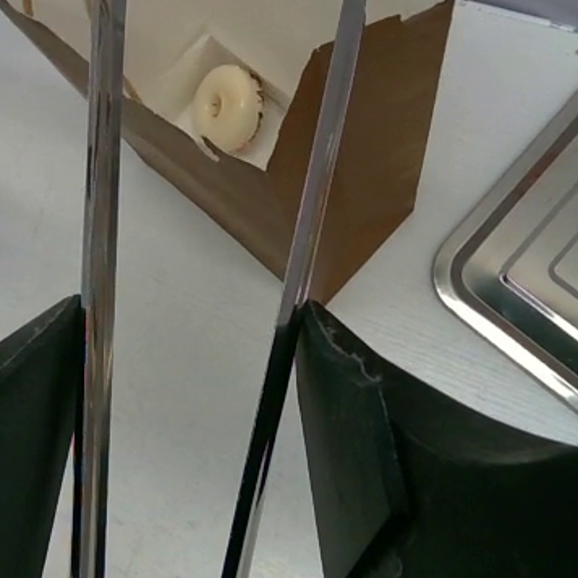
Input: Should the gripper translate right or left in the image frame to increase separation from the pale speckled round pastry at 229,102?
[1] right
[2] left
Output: 2
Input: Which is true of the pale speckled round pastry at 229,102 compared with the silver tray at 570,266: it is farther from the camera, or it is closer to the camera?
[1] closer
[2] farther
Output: 1
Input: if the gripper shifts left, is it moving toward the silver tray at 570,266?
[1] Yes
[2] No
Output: 2
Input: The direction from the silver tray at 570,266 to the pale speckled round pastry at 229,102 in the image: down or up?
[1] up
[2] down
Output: 1
